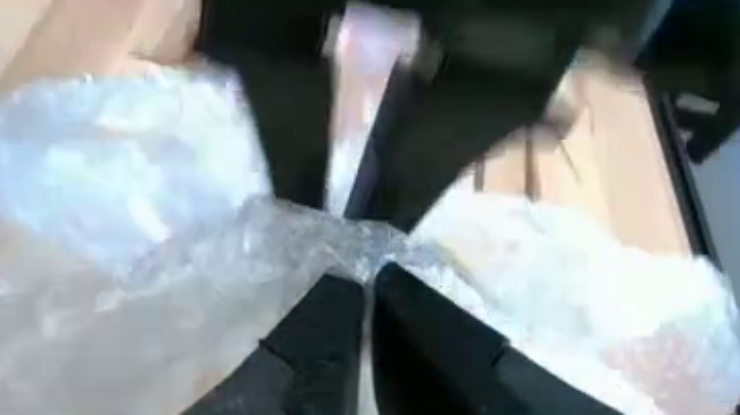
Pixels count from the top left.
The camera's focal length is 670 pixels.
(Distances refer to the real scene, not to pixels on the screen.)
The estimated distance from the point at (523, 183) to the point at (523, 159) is 2.2 centimetres.
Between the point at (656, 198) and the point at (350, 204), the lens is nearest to the point at (350, 204).
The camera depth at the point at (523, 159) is 42.6 centimetres.
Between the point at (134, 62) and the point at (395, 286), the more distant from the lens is the point at (134, 62).
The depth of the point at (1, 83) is 32.2 centimetres.
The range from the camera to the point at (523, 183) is 41.1 centimetres.
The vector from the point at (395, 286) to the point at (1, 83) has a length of 30.6 centimetres.
